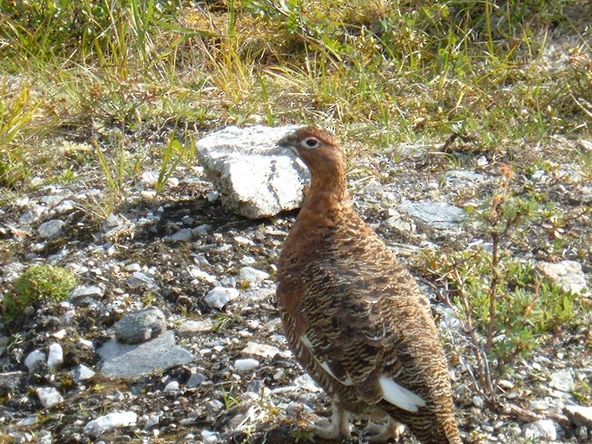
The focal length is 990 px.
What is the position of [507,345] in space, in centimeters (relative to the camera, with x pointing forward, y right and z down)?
(383, 81, 48)

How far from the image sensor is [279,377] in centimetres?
405

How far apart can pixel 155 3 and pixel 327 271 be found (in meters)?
3.97

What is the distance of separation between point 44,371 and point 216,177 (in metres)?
1.50

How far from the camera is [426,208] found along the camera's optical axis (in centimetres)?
537

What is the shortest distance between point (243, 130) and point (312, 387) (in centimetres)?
200

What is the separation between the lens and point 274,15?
23.9 ft

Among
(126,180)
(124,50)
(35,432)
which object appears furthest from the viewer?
(124,50)

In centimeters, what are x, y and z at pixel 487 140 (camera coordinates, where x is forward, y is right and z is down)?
(591, 112, -48)

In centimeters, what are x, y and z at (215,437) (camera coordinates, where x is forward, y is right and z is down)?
(371, -31, 82)

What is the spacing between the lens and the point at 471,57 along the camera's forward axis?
7.08 m

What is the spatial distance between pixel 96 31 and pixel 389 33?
2.07 m

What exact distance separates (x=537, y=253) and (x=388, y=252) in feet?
4.43

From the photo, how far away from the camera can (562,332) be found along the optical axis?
4.27m

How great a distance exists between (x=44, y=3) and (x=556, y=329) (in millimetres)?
4362

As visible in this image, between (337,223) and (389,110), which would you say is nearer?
(337,223)

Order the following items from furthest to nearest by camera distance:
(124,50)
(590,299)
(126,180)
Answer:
(124,50) > (126,180) > (590,299)

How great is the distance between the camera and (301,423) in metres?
3.70

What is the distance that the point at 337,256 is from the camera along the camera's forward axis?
3721 millimetres

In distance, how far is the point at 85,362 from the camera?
4184 millimetres

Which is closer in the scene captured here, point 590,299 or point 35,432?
point 35,432

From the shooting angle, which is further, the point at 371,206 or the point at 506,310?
the point at 371,206

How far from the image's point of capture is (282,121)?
20.4 ft
